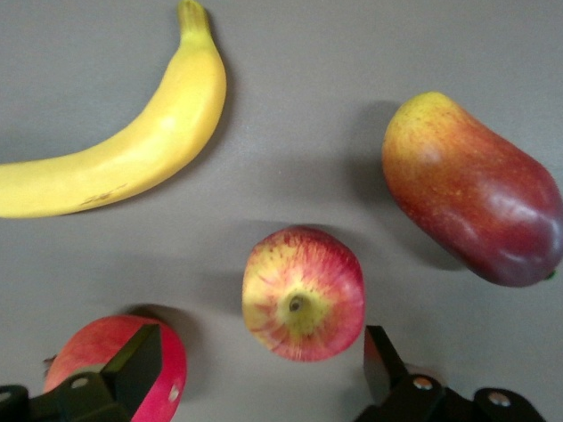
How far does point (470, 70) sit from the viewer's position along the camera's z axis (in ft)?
0.691

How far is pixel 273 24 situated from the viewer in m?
0.216

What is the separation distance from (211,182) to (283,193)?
0.160ft

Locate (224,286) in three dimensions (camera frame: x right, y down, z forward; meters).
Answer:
(-0.039, 0.052, 0.240)

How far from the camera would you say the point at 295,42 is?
0.216 meters

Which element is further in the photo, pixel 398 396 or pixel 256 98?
pixel 256 98

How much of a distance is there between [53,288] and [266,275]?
0.178 meters

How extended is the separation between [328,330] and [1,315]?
0.808 ft

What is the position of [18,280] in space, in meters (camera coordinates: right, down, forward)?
(-0.192, 0.051, 0.251)

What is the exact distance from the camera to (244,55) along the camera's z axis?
21.9 cm

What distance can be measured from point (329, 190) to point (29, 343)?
0.816 ft

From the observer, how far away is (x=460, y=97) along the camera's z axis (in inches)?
8.39

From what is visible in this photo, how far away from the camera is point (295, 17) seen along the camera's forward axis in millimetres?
214

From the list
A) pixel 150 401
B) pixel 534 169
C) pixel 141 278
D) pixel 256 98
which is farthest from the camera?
pixel 141 278

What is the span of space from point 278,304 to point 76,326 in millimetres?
173

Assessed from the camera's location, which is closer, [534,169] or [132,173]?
[534,169]

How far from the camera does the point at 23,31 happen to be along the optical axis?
8.91 inches

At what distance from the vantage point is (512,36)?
0.207m

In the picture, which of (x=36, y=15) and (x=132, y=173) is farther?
(x=36, y=15)

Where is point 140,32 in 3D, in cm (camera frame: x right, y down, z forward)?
(-9.1, -11.5, 22.2)

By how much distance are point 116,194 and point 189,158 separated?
0.154ft

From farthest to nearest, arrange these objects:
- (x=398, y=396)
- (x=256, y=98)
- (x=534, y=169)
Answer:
1. (x=256, y=98)
2. (x=534, y=169)
3. (x=398, y=396)

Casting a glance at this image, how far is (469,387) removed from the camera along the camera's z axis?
238 mm
